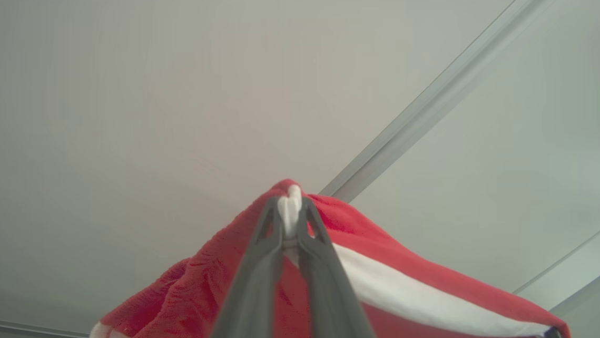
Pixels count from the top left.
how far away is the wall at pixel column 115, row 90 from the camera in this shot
It's 257 millimetres away.
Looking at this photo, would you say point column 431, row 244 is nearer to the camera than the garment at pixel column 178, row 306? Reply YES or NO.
NO
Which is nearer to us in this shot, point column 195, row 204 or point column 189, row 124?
Point column 189, row 124, by the look of it.
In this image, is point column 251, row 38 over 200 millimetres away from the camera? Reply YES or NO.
YES
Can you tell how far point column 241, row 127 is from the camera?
320 millimetres or so.
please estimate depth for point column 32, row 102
Maybe 240 millimetres.
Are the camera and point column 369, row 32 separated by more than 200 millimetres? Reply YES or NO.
YES
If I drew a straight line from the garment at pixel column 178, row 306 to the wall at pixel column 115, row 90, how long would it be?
Roughly 234 millimetres in a straight line.
